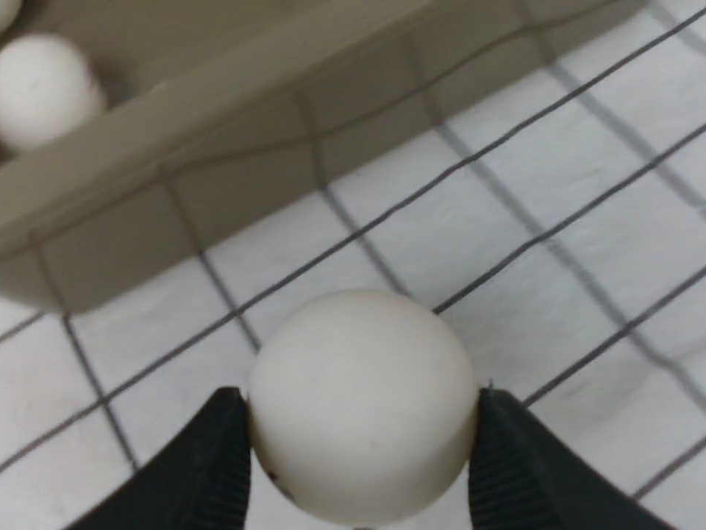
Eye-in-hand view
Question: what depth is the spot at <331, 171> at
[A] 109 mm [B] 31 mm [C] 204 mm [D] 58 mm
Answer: [C] 204 mm

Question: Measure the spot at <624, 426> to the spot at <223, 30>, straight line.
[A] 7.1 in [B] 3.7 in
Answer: [A] 7.1 in

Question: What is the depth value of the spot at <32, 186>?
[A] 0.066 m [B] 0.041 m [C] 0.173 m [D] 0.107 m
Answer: [D] 0.107 m

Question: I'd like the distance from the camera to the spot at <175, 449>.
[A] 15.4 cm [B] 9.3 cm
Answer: [B] 9.3 cm

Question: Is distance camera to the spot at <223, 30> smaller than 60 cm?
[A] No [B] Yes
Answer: [B] Yes

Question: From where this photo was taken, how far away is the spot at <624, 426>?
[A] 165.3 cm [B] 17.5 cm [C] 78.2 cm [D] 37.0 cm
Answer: [B] 17.5 cm

